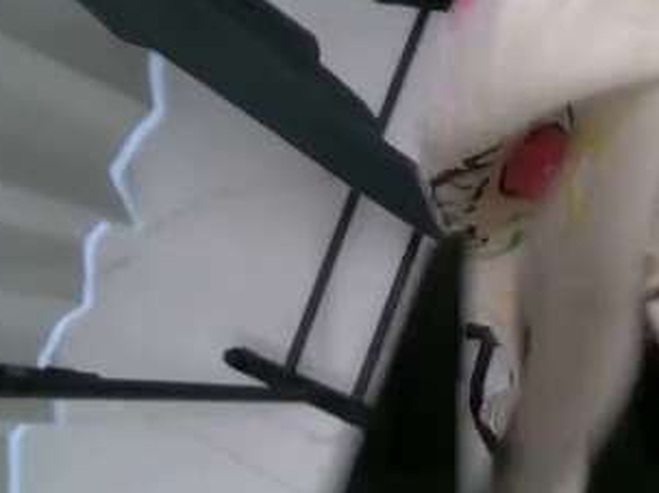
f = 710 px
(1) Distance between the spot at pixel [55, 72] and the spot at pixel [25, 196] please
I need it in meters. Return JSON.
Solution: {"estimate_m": 0.225}
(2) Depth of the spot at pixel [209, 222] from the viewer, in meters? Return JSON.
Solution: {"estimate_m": 1.396}
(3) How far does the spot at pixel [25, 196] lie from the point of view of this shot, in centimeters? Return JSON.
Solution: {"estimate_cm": 135.1}
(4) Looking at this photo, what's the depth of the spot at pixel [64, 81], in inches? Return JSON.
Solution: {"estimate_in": 53.0}
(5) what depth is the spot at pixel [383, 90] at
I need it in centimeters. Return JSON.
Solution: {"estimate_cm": 127.1}
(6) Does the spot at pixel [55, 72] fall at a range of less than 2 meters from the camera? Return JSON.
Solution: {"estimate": true}
